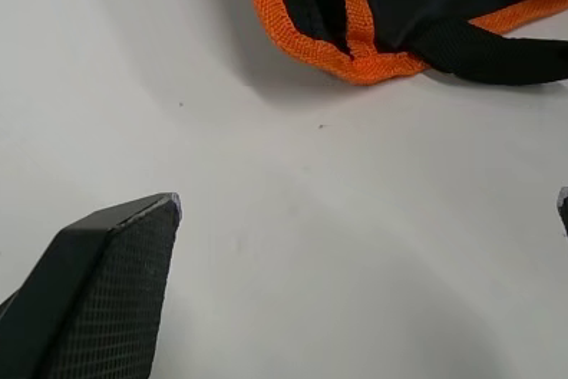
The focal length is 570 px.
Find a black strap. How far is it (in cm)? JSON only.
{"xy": [464, 50], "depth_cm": 19.2}
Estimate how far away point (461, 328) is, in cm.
13.6
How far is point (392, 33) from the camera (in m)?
0.194
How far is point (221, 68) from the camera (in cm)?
18.9
